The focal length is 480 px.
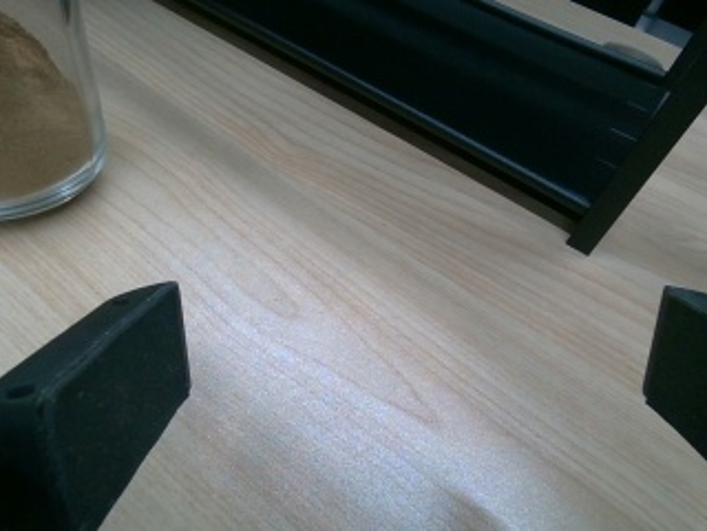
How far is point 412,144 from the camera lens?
21.4cm

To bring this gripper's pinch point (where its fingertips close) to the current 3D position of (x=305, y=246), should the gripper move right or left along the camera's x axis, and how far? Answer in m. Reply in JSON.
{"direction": "left", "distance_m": 0.029}

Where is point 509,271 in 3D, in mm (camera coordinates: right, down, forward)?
(55, 2, 167)

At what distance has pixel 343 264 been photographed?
154 millimetres

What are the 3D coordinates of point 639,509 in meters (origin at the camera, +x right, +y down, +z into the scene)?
(0.070, 0.060, 0.114)

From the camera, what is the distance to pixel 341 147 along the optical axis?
20.3cm

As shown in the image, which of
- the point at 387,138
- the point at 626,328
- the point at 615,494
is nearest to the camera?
the point at 615,494

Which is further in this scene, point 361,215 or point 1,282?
point 361,215

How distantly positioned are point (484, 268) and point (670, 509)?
0.09 m

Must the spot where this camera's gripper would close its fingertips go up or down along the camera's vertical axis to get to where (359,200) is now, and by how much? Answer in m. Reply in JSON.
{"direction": "up", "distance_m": 0.031}

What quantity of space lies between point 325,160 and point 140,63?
0.334 ft

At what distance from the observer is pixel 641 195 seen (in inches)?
8.79

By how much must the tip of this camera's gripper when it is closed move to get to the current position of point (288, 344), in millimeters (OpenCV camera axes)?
(-31, 14, 18)

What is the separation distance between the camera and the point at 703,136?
0.956 ft

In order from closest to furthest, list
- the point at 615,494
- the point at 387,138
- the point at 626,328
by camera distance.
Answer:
the point at 615,494 < the point at 626,328 < the point at 387,138

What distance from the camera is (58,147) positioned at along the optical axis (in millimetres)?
135

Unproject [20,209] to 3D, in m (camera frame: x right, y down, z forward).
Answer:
(-0.093, -0.016, 0.137)

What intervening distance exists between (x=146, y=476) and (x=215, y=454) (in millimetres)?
14

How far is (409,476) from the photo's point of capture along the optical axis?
0.11 metres

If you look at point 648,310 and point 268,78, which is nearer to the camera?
point 648,310

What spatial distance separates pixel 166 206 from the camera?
6.22 inches

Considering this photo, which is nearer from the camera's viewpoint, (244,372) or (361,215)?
(244,372)

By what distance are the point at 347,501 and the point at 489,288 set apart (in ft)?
0.28

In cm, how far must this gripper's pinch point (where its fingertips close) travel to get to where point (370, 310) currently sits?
3.3

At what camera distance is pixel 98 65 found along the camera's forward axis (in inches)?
8.34

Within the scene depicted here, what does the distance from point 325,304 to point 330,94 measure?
0.13 meters

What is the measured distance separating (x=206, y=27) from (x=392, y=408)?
0.23 meters
